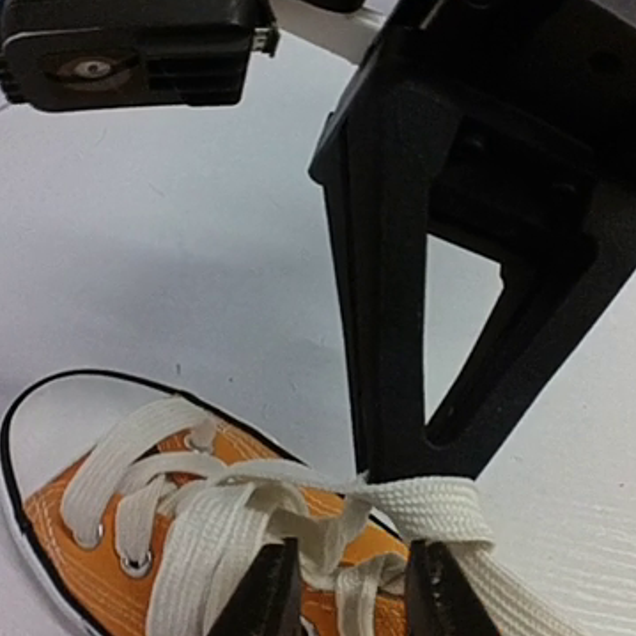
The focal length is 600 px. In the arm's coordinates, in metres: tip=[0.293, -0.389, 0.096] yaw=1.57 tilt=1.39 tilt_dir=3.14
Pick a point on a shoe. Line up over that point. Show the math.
Shoe: at (146, 498)
Going straight down, the gripper lands at: (361, 613)
Gap right in the picture ≈ -0.056 m
Gap up in the picture ≈ 0.033 m
Picture right, in the arm's axes = (cos(yaw), sin(yaw)) = (cos(1.57), sin(1.57)) = (0.001, 1.000)
Picture up, in the arm's axes = (-sin(yaw), cos(yaw)) = (-1.000, 0.001)
Move = gap right · picture right + gap up · picture up = -0.056 · (0.001, 1.000) + 0.033 · (-1.000, 0.001) = (-0.033, -0.056) m
New position = tip + move = (0.293, -0.389) + (-0.033, -0.056) = (0.260, -0.445) m
Distance to move = √((-0.033)² + (-0.056)²) = 0.065 m
Lined up already (within 0.02 m)? 0.065 ≥ 0.02, so no
